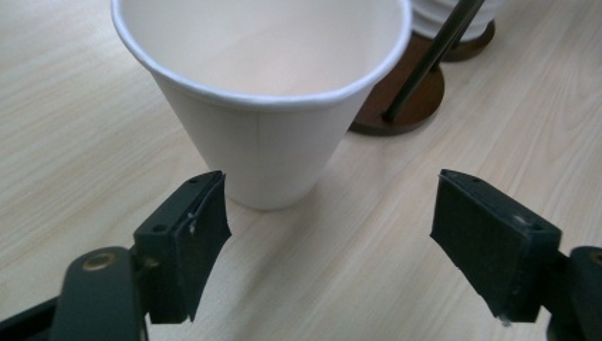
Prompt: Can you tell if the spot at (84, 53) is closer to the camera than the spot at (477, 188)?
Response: No.

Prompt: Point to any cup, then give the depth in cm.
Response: (274, 128), 8.6 centimetres

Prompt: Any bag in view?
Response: No.

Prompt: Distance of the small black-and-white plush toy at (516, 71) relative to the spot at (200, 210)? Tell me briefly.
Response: No small black-and-white plush toy in view, so I can't say.

